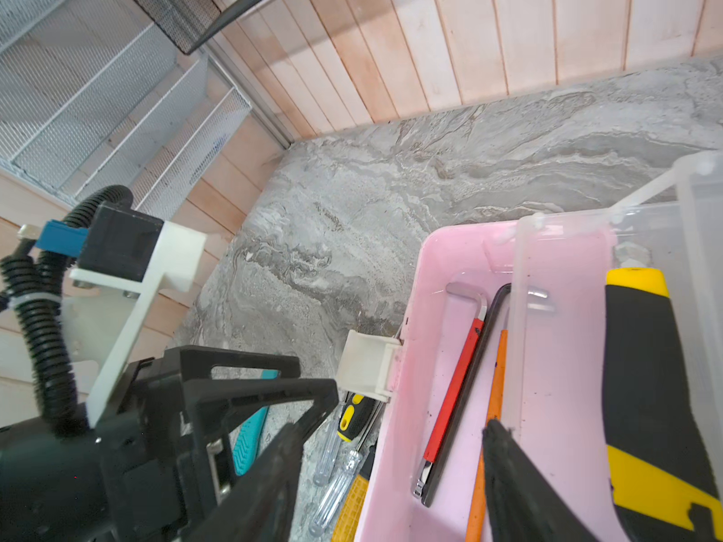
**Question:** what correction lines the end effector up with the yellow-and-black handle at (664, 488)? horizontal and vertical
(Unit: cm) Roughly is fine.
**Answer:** 12 to the right and 5 down

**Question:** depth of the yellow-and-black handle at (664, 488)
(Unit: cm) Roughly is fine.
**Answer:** 13

